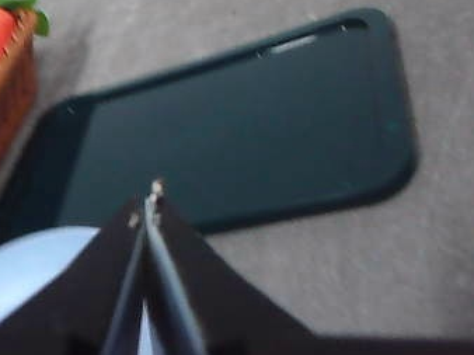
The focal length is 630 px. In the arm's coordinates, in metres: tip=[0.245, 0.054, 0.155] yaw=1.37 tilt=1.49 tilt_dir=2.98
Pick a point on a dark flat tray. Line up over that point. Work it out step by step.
Dark flat tray: pixel (226, 134)
Spot straight below the gripper: below the picture
Error right in the picture ≈ -0.001 m
Error up in the picture ≈ 0.218 m
Picture right, in the arm's axes = (cos(yaw), sin(yaw)) = (cos(1.37), sin(1.37)) = (0.199, 0.980)
Picture up, in the arm's axes = (-sin(yaw), cos(yaw)) = (-0.980, 0.199)
Move = error right × picture right + error up × picture up = -0.001 × (0.199, 0.980) + 0.218 × (-0.980, 0.199) = (-0.214, 0.042) m
New position = tip + move = (0.245, 0.054) + (-0.214, 0.042) = (0.031, 0.096) m
Distance to move = √((-0.214)² + 0.042²) = 0.218 m
Lined up before the move (within 0.02 m)? 0.218 ≥ 0.02, so no
